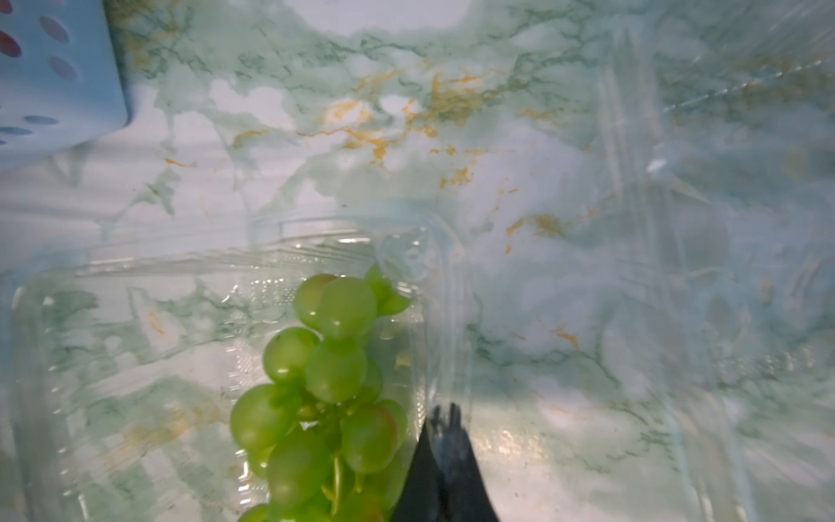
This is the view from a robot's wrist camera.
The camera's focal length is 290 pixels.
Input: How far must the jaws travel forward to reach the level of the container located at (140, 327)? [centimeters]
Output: Roughly 4.9 centimeters
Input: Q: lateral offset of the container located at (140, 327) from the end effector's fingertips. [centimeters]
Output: Left: 14.4 centimeters
